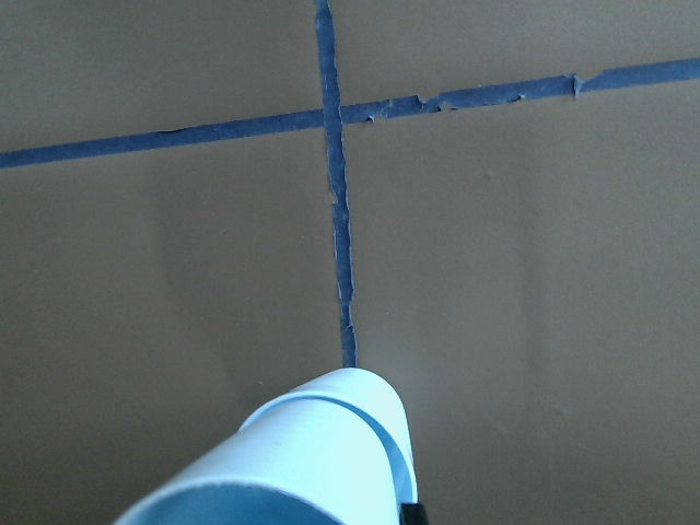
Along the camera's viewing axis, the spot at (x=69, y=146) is 311 mm out.
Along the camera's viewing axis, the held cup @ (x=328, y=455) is 140 mm out.
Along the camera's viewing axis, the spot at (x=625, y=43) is 250 mm out.
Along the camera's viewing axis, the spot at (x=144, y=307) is 306 mm out.
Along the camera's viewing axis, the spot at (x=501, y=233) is 265 mm out.
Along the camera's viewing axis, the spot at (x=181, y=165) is 298 mm out.
